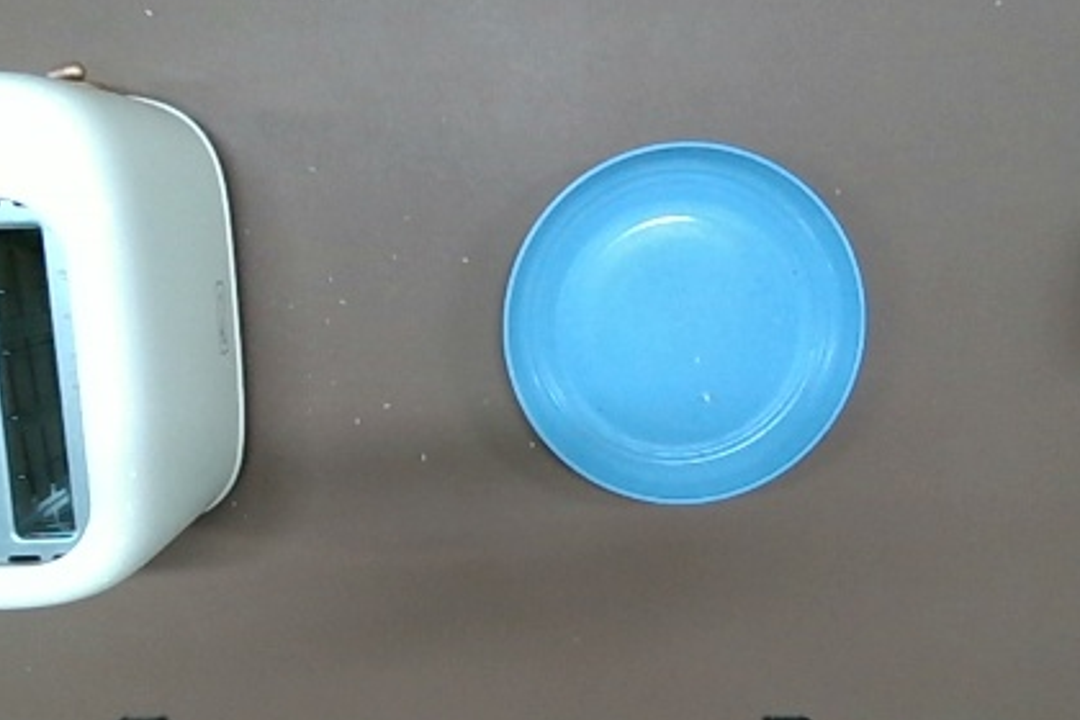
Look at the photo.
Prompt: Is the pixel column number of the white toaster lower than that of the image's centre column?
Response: yes

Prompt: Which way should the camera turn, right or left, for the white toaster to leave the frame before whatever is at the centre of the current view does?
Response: right

